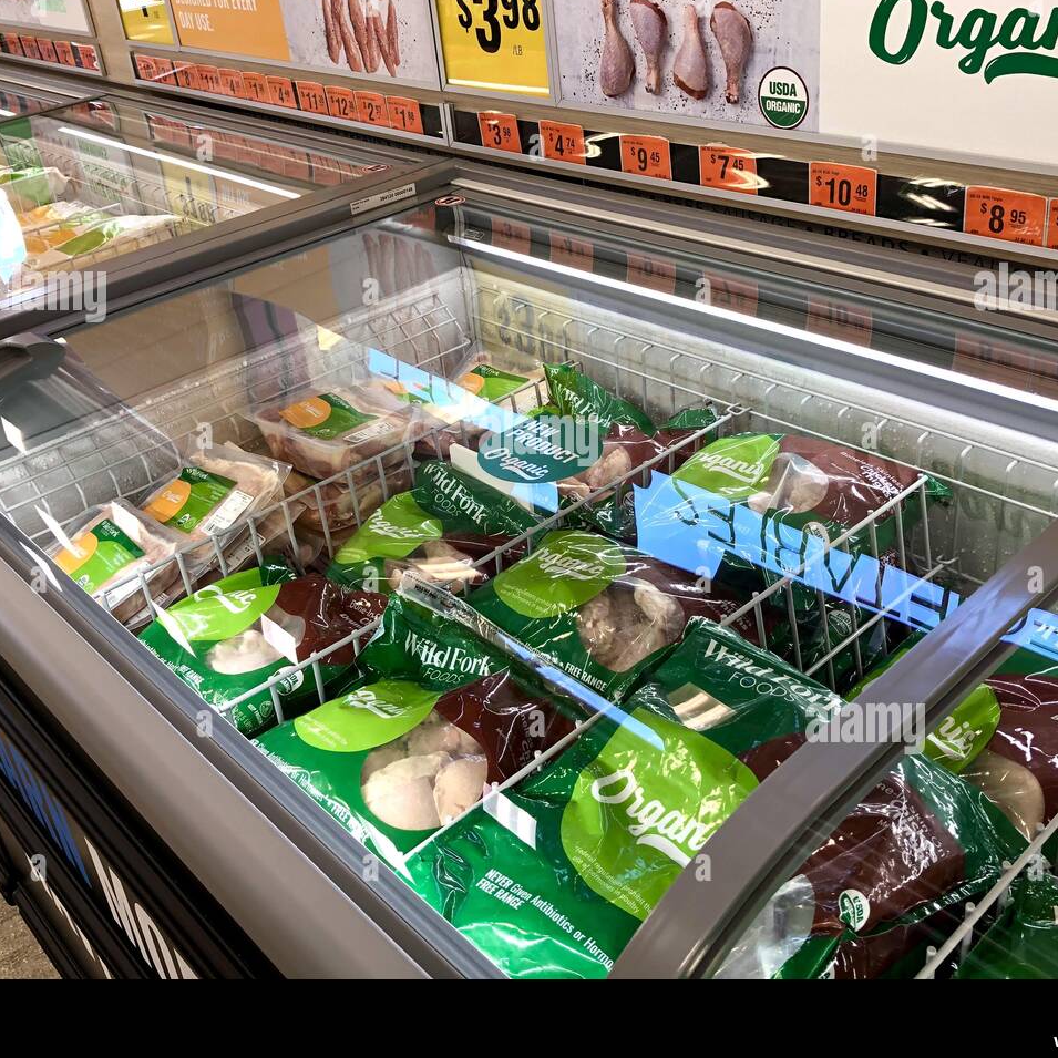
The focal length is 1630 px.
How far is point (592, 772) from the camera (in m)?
1.16
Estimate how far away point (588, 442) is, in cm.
157.0
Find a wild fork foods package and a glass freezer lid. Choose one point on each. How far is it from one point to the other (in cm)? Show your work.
Wild fork foods package: at (671, 805), depth: about 111.0 cm
Glass freezer lid: at (538, 516), depth: about 150.9 cm
Gap across the image: about 21.0 cm
Depth gap = 150.9 - 111.0 = 39.9 cm
Straight-line distance = sqrt(gap across the image^2 + depth gap^2) = sqrt(21.0^2 + 39.9^2) = 45.1 cm
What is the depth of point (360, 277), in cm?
182.4
